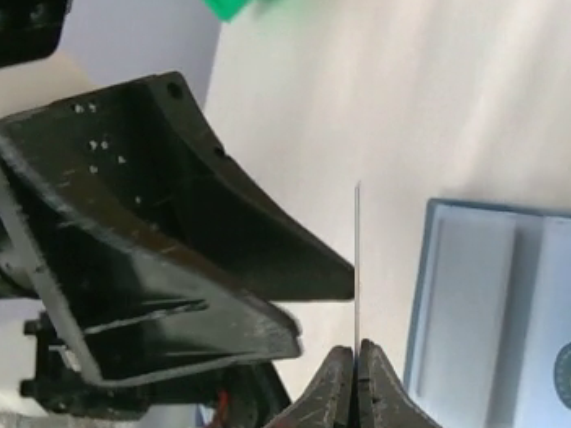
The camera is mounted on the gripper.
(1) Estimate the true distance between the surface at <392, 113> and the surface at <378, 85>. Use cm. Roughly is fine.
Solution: 3
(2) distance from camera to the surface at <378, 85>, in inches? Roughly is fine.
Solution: 15
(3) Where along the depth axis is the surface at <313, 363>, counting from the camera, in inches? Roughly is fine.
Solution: 16
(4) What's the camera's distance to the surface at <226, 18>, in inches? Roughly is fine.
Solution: 23
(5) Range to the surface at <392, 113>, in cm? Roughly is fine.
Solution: 36
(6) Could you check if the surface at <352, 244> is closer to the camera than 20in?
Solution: yes
